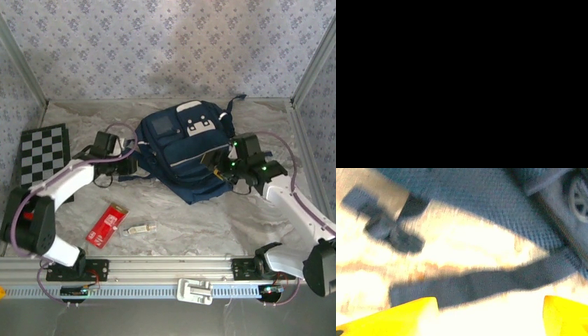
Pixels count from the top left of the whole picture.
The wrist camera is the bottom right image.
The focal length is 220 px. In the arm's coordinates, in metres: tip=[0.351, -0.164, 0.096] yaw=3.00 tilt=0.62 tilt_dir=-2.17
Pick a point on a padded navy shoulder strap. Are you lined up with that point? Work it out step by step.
Padded navy shoulder strap: at (457, 178)
Going straight down, the gripper lands at: (459, 282)
Offset right in the picture ≈ -0.007 m
Offset up in the picture ≈ 0.075 m
Picture right, in the arm's axes = (cos(yaw), sin(yaw)) = (cos(3.00), sin(3.00)) = (-0.990, 0.141)
Picture up, in the arm's axes = (-sin(yaw), cos(yaw)) = (-0.141, -0.990)
Move = offset right * picture right + offset up * picture up = -0.007 * (-0.990, 0.141) + 0.075 * (-0.141, -0.990) = (-0.004, -0.075) m
Target = tip + move = (0.351, -0.164) + (-0.004, -0.075) = (0.347, -0.239) m
Length of the move = sqrt((-0.004)^2 + (-0.075)^2) = 0.075 m
Lined up (within 0.02 m)? 0.075 >= 0.02, so no
